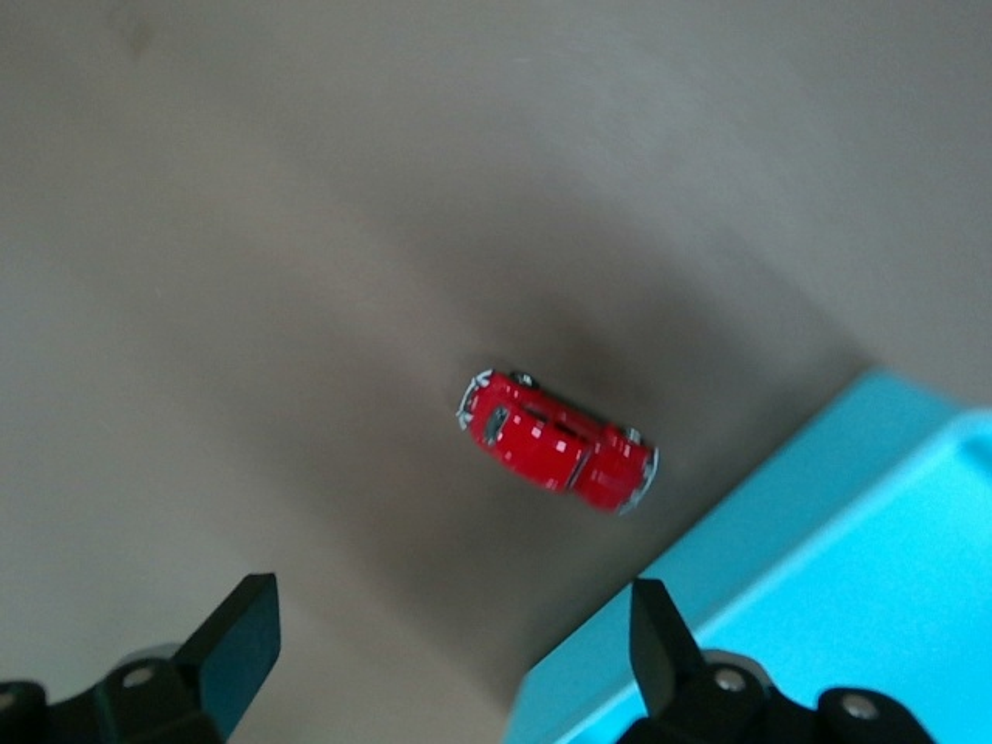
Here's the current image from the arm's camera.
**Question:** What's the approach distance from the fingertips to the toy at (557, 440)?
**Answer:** 16.2 centimeters

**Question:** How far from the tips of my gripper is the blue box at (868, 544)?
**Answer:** 28.6 centimeters

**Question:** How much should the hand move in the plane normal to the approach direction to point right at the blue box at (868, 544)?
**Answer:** right: 22.4 centimeters, down: 5.8 centimeters

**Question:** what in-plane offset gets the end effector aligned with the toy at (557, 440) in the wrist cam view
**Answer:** right: 4.3 centimeters, up: 0.5 centimeters

